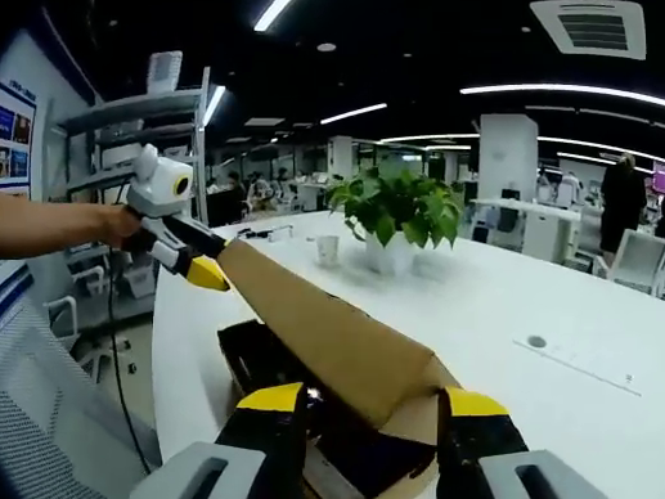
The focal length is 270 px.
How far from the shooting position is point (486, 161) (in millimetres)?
4803

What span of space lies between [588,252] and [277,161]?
21.080 ft

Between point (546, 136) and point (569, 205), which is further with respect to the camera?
point (546, 136)

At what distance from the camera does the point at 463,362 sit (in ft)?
1.21

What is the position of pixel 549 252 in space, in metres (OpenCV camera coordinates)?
(2.358, 0.009, 2.290)

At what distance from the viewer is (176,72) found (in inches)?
62.86

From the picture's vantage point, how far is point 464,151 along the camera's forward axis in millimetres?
5236

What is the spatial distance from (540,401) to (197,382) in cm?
50.8

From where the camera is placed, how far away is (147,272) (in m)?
1.97

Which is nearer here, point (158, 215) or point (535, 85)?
point (158, 215)

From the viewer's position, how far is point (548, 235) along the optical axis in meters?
2.27

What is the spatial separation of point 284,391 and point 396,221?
597mm

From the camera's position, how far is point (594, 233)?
5.928 ft

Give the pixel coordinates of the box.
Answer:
(371, 477)

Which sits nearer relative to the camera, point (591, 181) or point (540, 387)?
point (540, 387)

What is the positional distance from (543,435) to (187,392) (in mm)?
492

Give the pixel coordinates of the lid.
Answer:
(319,317)

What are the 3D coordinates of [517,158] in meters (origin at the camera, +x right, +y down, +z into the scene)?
(3.635, -1.899, 4.328)

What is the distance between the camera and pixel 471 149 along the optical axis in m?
5.16
